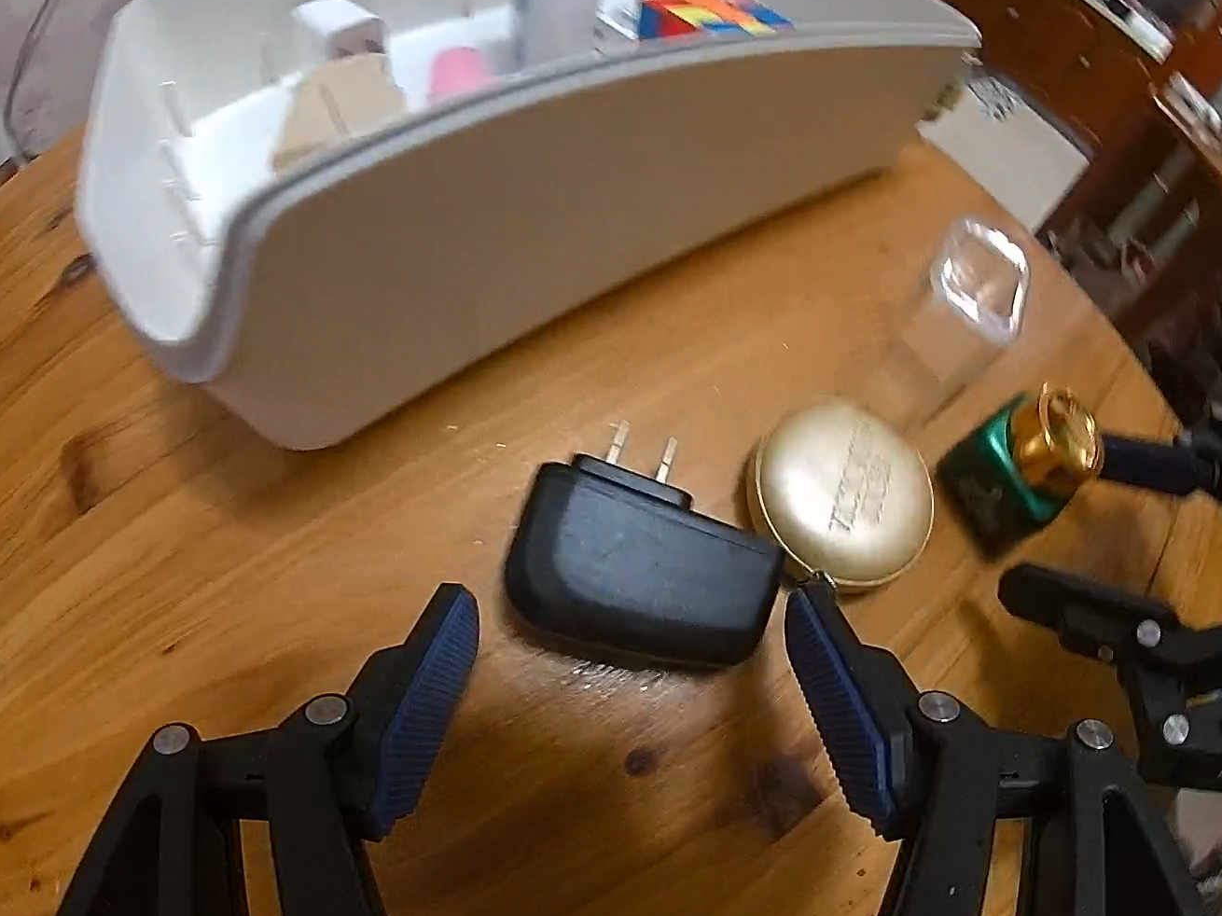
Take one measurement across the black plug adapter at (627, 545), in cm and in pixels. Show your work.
Actual size ~ 5.6 cm
Opposite edges: (524, 511), (775, 595)
Size in pixels = sqrt((775 - 524)**2 + (595 - 511)**2) = 265 px
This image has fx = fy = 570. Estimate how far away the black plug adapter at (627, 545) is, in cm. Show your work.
Depth = focal length * actual size / size in pixels = 570 * 5.6 / 265 = 12.0 cm
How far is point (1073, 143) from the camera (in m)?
1.808
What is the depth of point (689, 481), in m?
0.150
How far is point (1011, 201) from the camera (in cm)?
140.6
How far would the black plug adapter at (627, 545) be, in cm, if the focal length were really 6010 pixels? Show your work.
Depth = focal length * actual size / size in pixels = 6010 * 5.6 / 265 = 127.0 cm
